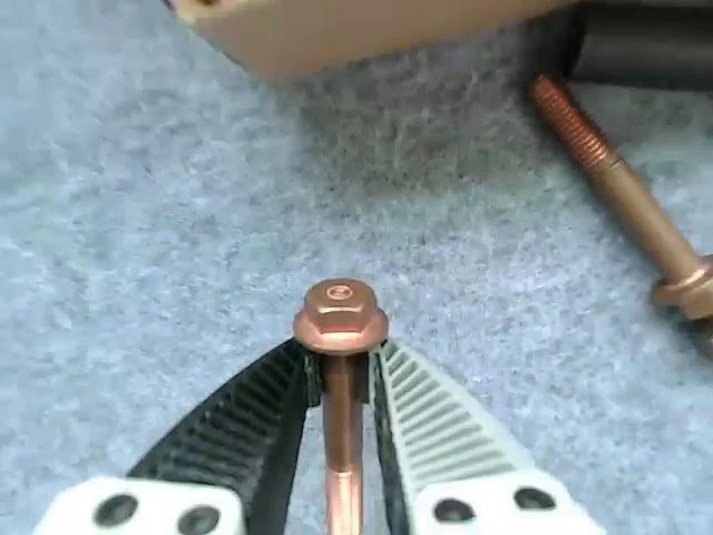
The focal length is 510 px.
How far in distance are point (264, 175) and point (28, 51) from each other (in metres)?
0.07

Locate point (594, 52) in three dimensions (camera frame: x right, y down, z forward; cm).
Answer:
(5.5, -4.7, 11.3)

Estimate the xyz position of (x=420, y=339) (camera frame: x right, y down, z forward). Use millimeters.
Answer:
(21, 23, 145)

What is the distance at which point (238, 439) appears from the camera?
0.09 m

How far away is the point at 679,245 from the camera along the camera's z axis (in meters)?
0.12

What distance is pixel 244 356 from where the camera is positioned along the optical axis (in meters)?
0.15

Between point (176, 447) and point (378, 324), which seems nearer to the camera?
point (176, 447)

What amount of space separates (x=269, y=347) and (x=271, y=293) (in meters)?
0.02

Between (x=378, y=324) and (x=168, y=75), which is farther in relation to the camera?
(x=168, y=75)

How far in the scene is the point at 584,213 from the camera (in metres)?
0.14

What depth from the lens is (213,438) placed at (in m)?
0.09

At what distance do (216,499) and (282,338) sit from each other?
7.8 cm

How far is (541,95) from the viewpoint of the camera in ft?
0.41

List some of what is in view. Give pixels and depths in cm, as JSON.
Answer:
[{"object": "loose bolt", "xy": [617, 196], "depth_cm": 12.6}, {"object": "copper bolt", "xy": [340, 322], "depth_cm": 11.0}, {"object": "sleeve", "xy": [647, 40], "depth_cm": 11.2}]

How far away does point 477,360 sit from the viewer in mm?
145

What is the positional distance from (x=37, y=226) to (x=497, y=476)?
5.63 inches

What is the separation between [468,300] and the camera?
0.466ft

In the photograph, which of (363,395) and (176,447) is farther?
(363,395)
